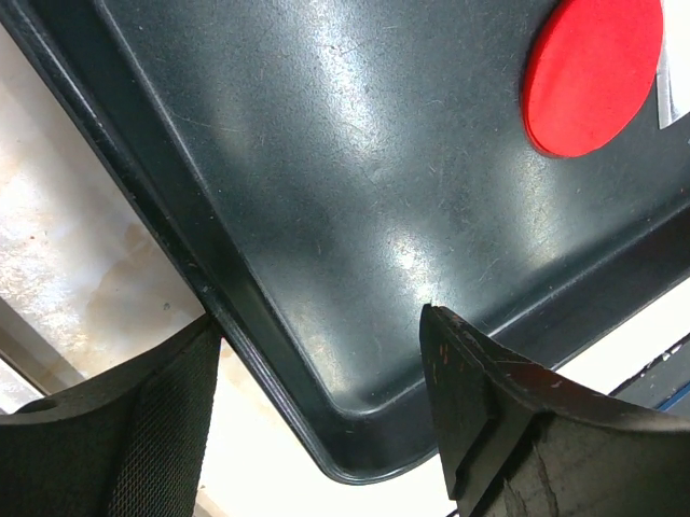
### Tell me the distance between the camera and the point at (x=542, y=311).
Options: 36 cm | 58 cm | 14 cm | 23 cm
23 cm

### Depth reading at the point at (x=430, y=240)?
Options: 31 cm | 99 cm | 18 cm | 56 cm
18 cm

### please estimate depth for the point at (x=313, y=277)
Options: 8 cm | 16 cm
16 cm

### Depth of the point at (x=423, y=269) from the viewer?
Options: 61 cm | 18 cm | 33 cm
18 cm

### Is the point at (x=321, y=33) less than 7 cm away from where the picture was taken?
Options: Yes | No
No

### Quick one: depth of the point at (x=280, y=284)?
Options: 16 cm | 34 cm | 3 cm | 7 cm
16 cm

